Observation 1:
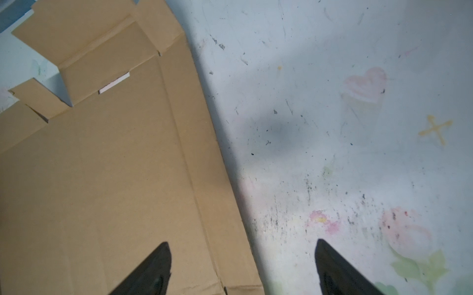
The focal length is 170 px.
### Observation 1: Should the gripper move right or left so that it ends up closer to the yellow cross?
right

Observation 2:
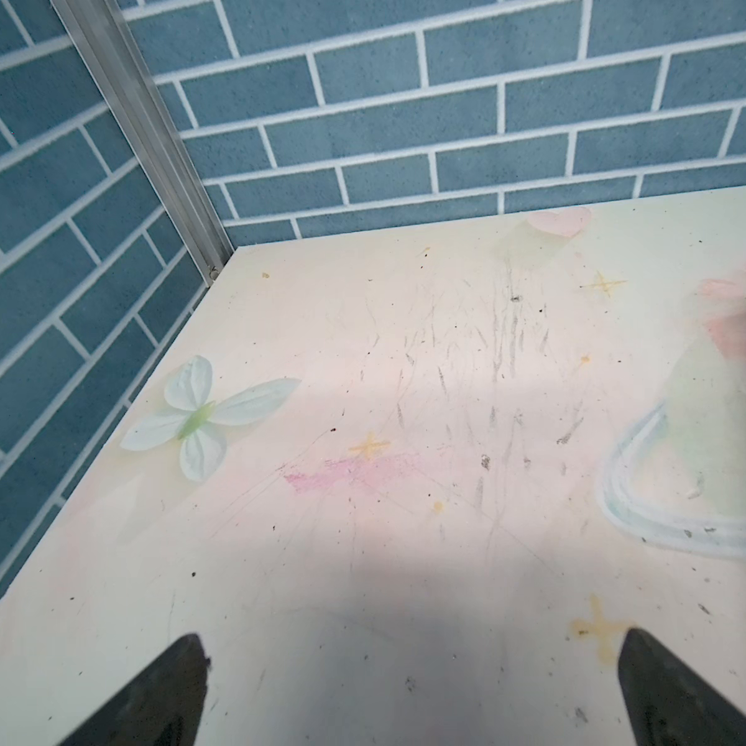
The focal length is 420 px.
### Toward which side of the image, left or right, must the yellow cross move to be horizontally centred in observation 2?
left

